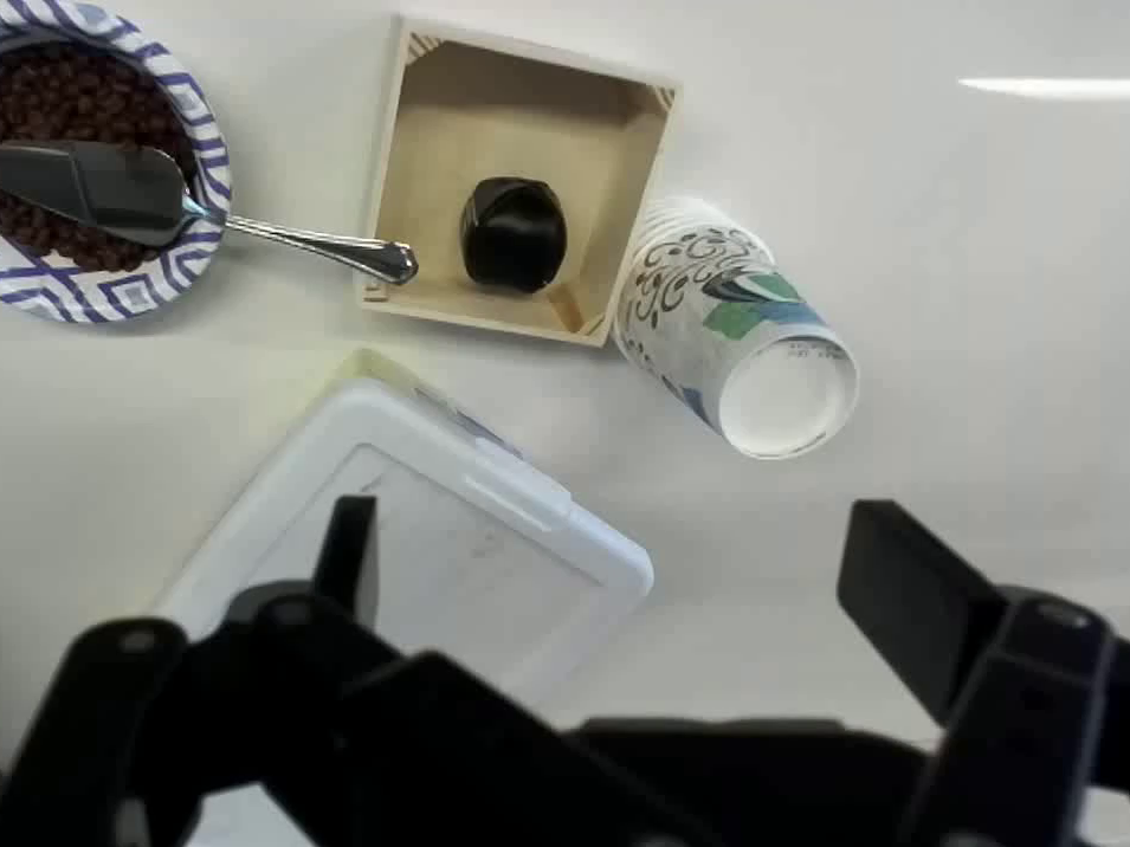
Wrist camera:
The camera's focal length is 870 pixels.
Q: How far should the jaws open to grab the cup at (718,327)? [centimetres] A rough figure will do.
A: 7
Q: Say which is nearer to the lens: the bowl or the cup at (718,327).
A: cup
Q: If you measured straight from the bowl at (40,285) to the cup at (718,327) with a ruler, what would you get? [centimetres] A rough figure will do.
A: 33
